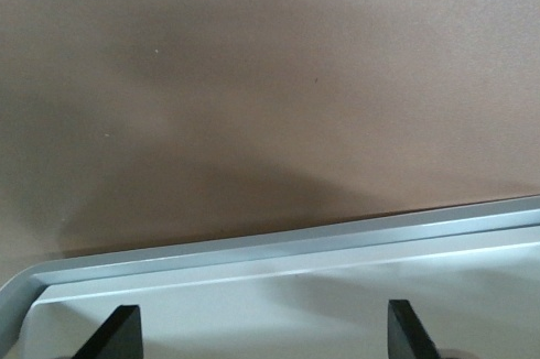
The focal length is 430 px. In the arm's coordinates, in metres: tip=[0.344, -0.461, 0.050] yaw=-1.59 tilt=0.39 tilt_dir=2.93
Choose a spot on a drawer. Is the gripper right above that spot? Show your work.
Drawer: pixel (302, 251)
Spot straight below the gripper: (277, 250)
Error right in the picture ≈ 0.012 m
Error up in the picture ≈ -0.002 m
Picture right, in the arm's axes = (cos(yaw), sin(yaw)) = (cos(-1.59), sin(-1.59)) = (-0.019, -1.000)
Picture up, in the arm's axes = (-sin(yaw), cos(yaw)) = (1.000, -0.019)
Move = error right × picture right + error up × picture up = 0.012 × (-0.019, -1.000) + (-0.002) × (1.000, -0.019) = (-0.002, -0.012) m
Goal = tip + move = (0.344, -0.461) + (-0.002, -0.012) = (0.342, -0.473) m
Distance to move = √((-0.002)² + (-0.012)²) = 0.012 m
Lined up (within 0.02 m)? 0.012 < 0.02, so yes
